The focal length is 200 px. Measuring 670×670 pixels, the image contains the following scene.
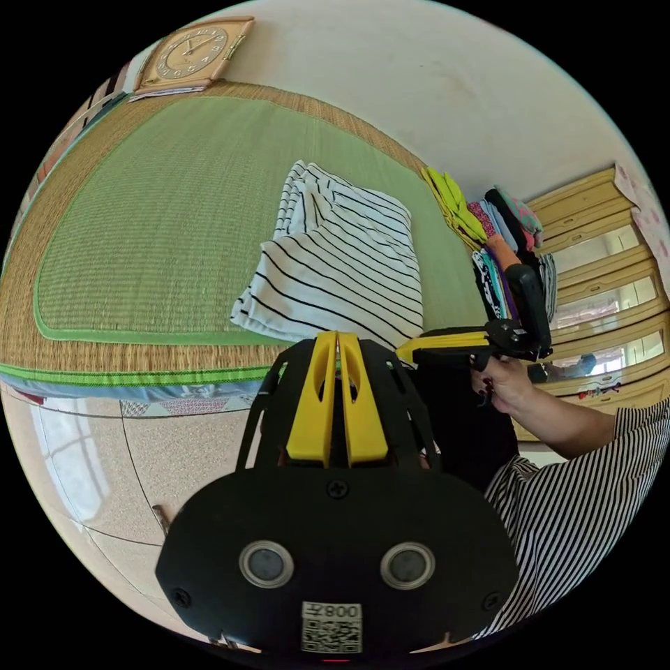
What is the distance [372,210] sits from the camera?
1.077 ft

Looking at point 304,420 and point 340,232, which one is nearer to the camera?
point 304,420

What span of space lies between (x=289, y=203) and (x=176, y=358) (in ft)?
0.876

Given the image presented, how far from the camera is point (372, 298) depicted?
266 mm

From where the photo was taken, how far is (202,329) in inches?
6.97

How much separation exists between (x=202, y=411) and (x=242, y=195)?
0.660 metres

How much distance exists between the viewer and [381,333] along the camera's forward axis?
9.96 inches

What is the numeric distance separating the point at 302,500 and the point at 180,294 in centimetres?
22.8

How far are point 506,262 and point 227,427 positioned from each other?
1.231 meters

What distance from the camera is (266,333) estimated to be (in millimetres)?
205

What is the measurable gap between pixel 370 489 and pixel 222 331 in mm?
199

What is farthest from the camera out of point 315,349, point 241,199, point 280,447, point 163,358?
point 241,199

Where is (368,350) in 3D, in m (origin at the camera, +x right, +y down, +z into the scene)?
(0.017, 0.005, 0.107)

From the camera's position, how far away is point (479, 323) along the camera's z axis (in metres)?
0.545

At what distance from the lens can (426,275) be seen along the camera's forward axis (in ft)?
1.346

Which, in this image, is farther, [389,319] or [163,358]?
[389,319]

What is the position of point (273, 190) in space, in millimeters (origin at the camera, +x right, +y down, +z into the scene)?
(-105, -247, 256)

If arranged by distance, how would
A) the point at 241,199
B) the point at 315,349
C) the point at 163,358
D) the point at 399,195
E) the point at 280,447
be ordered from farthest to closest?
the point at 399,195 → the point at 241,199 → the point at 163,358 → the point at 315,349 → the point at 280,447

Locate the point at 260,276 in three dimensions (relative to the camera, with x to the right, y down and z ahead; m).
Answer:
(-0.079, -0.067, 0.187)

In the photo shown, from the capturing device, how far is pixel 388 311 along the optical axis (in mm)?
272

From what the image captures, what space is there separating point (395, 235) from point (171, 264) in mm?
381

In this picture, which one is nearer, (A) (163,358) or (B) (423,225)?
(A) (163,358)

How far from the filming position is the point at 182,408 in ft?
1.730
